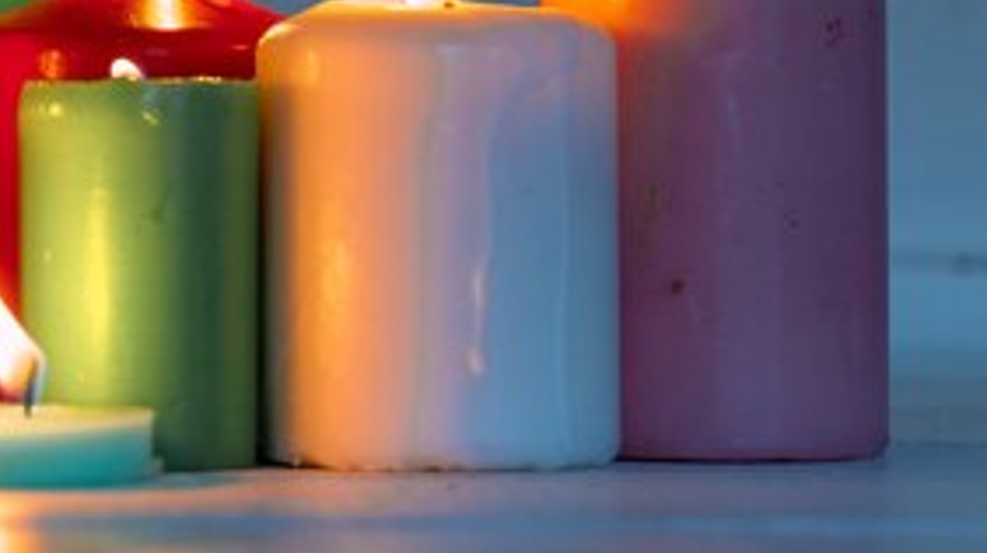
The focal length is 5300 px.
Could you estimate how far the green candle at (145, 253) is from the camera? Maybe 85.0 centimetres.
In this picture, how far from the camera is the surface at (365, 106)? Somewhere near 84.8 centimetres.
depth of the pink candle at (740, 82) Somewhere near 87.0 centimetres.
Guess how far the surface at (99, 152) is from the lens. 84.9 centimetres from the camera.
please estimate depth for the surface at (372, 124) 84.8 centimetres, roughly.
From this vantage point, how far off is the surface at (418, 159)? 84.6 centimetres, roughly.
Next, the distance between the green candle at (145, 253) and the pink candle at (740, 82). Straight line: 10.4 centimetres.
